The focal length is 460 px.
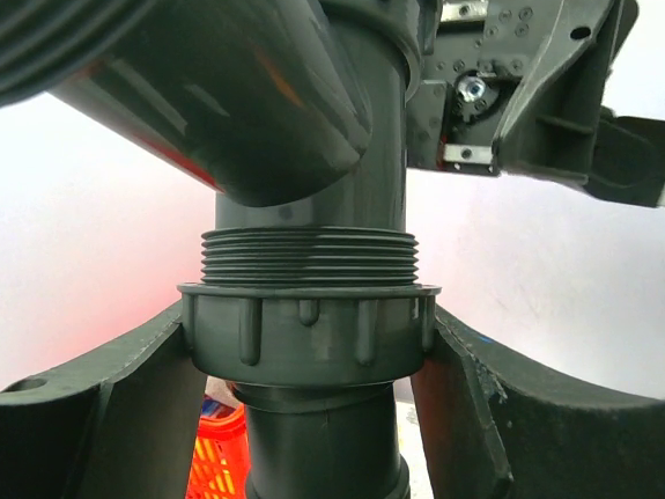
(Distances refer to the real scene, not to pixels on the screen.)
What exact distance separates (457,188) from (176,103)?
0.704 meters

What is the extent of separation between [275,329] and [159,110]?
0.046m

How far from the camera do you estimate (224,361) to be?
0.096 meters

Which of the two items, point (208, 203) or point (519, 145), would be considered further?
point (208, 203)

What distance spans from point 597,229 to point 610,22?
52.5cm

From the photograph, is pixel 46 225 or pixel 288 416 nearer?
pixel 288 416

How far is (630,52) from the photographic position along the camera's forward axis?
0.615 m

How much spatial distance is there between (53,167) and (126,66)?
2.303 ft

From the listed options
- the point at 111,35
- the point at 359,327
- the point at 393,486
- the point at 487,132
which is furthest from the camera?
the point at 487,132

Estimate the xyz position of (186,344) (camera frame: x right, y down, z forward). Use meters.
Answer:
(-0.036, 0.024, 0.112)

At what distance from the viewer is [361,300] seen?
0.092 metres

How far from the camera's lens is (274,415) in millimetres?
103

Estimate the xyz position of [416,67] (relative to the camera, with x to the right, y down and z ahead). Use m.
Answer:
(0.023, -0.049, 0.123)

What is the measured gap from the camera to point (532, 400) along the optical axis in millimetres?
67

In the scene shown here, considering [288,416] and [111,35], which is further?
[288,416]

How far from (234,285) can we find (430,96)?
202 millimetres

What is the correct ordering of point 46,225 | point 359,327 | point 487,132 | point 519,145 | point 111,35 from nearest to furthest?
point 111,35, point 359,327, point 519,145, point 487,132, point 46,225

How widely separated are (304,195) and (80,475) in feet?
0.213

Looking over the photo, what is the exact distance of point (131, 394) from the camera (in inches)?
3.19

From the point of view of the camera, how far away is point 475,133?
26.1 centimetres

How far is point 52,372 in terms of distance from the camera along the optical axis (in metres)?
0.081

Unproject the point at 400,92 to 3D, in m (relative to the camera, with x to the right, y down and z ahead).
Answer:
(0.018, -0.040, 0.117)

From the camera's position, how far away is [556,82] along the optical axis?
0.203 m
